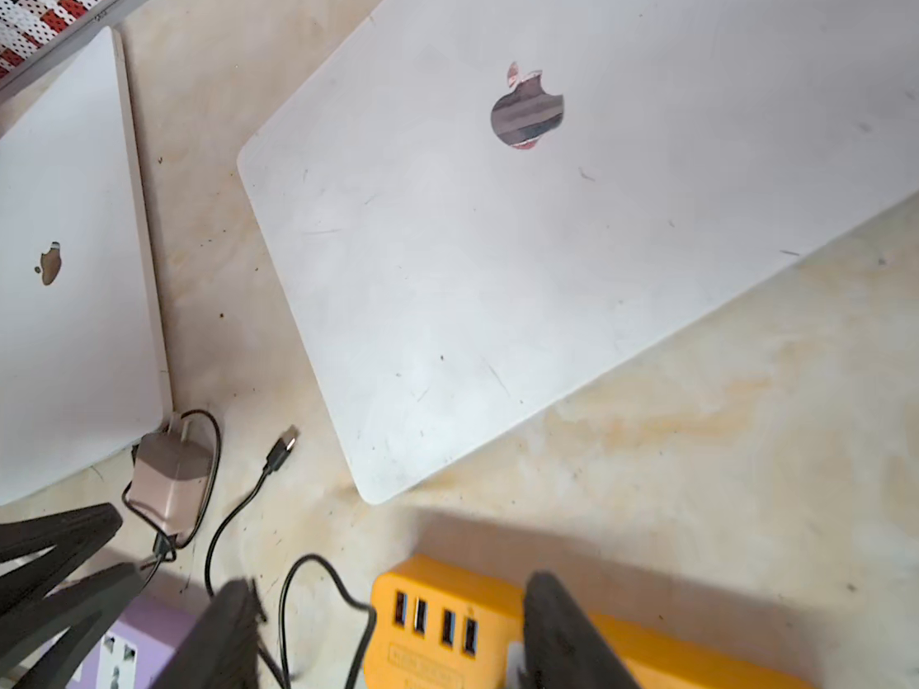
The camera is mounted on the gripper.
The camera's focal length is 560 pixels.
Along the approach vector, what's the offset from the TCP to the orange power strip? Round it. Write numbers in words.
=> Eight centimetres.
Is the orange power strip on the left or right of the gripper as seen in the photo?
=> Right.
